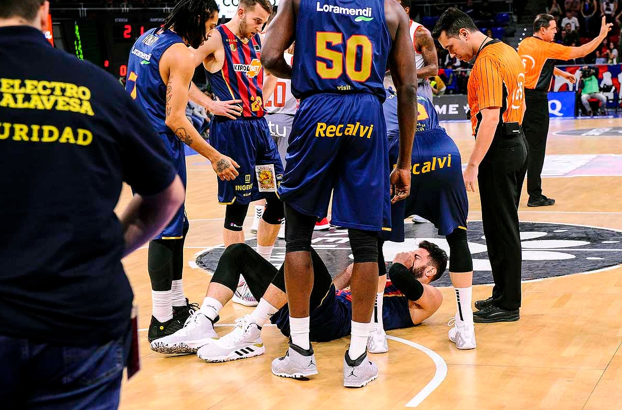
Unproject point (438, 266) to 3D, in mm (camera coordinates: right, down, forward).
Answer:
(754, 361, 4599)

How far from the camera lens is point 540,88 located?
889 cm

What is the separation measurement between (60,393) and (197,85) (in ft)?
68.9

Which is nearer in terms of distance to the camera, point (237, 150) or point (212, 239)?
point (237, 150)

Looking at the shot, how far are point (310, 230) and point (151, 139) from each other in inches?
79.7

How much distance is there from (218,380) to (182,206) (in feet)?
3.40

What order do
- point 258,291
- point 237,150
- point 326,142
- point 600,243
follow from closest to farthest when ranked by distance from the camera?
1. point 326,142
2. point 258,291
3. point 237,150
4. point 600,243

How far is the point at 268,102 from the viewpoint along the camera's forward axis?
26.1ft

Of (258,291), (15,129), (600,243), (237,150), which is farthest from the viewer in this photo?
(600,243)

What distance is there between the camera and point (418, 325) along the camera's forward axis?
4602 millimetres

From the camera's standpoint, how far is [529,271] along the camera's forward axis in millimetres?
5764

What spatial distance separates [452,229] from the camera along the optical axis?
413 cm

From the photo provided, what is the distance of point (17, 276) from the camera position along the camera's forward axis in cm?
153

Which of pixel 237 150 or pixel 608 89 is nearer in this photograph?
pixel 237 150

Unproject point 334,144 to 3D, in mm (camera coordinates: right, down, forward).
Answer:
(110, -279, 3588)

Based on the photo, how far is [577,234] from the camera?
7.01 meters

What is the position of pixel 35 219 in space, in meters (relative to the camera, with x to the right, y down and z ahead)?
(-0.55, 0.03, 1.55)

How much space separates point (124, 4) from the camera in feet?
70.9

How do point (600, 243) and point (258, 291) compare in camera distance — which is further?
point (600, 243)

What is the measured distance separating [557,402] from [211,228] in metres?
5.23

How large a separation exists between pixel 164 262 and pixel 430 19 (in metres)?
23.0

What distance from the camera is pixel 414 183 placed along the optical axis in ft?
13.8

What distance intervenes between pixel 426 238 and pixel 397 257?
270cm
